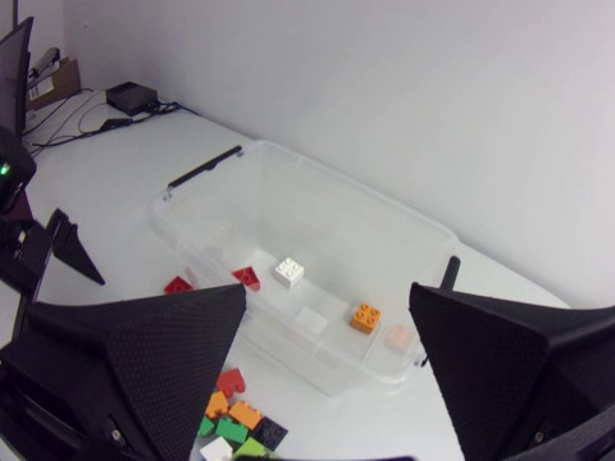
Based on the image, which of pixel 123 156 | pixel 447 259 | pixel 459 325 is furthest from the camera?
pixel 123 156

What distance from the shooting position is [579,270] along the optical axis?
406 mm

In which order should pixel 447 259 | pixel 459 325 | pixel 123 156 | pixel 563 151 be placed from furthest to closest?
pixel 123 156, pixel 563 151, pixel 447 259, pixel 459 325

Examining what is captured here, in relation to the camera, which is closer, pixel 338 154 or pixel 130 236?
pixel 130 236

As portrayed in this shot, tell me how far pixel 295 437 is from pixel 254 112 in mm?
682

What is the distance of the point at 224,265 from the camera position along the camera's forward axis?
407 mm

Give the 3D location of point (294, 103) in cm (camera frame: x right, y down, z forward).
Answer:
(-3.4, -28.2, 60.5)

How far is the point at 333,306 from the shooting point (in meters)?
0.409

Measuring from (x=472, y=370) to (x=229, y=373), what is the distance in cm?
29.3

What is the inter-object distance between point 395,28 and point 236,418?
609 mm

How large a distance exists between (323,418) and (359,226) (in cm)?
23.7

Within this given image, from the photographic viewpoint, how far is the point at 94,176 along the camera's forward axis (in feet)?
1.787

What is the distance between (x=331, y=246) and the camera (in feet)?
1.247

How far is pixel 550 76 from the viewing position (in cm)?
28.8

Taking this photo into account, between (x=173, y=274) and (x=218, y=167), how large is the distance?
0.645ft

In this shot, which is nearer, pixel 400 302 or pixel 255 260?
pixel 400 302

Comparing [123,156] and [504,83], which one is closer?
[504,83]

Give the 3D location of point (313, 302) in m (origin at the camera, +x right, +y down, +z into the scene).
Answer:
(0.007, 0.104, 0.410)

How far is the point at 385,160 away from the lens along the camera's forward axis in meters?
0.561

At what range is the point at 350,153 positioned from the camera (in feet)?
1.955

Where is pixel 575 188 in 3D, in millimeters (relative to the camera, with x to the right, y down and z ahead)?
(474, -68, 349)

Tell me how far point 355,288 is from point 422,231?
139 millimetres

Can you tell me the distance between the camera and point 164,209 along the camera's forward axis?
0.911ft
